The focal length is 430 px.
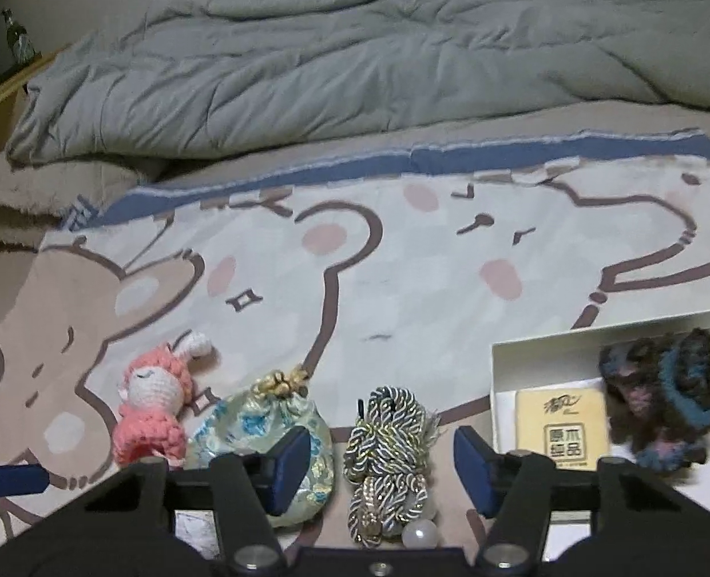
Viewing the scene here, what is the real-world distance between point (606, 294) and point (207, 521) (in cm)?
31.1

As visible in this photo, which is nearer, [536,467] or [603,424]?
[536,467]

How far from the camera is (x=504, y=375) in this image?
232 mm

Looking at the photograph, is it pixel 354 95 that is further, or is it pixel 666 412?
pixel 354 95

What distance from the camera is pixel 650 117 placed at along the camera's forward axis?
468mm

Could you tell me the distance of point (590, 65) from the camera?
49.4 centimetres

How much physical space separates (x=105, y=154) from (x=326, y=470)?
0.667 meters

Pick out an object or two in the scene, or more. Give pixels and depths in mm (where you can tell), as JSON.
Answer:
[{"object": "white box", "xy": [547, 343], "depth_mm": 222}, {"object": "tan packet", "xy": [560, 426], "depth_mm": 201}, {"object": "pouch", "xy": [266, 429], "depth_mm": 252}, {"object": "cord", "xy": [390, 458]}]

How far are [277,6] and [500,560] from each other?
36.78 inches

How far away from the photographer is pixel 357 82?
1.840ft

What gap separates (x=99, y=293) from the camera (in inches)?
17.90

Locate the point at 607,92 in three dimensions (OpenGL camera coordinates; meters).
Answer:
(0.369, 0.306, -0.509)

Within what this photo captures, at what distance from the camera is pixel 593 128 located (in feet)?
1.530

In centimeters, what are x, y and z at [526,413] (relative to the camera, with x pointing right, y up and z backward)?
(9.4, -6.8, -21.4)

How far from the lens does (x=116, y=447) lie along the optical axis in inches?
9.29

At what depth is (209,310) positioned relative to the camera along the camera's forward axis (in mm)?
372

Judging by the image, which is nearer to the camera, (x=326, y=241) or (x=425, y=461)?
(x=425, y=461)

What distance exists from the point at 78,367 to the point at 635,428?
18.99 inches
